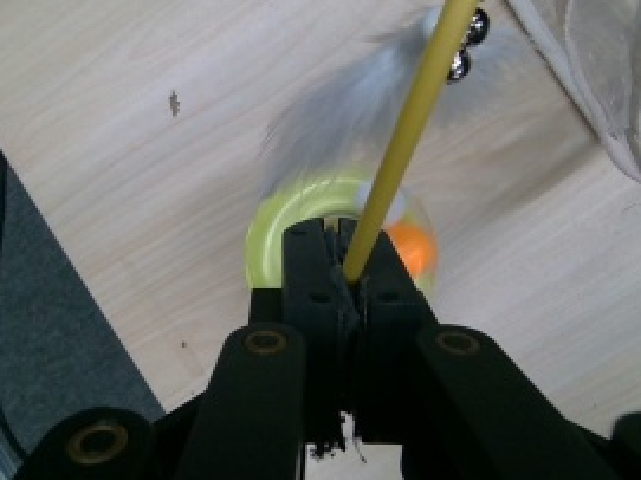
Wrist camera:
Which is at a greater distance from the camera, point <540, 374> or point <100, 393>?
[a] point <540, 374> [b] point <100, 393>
b
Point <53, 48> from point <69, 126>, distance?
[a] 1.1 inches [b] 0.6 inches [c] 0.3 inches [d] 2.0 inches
d
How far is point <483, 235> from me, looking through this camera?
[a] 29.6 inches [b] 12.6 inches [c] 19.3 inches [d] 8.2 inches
b
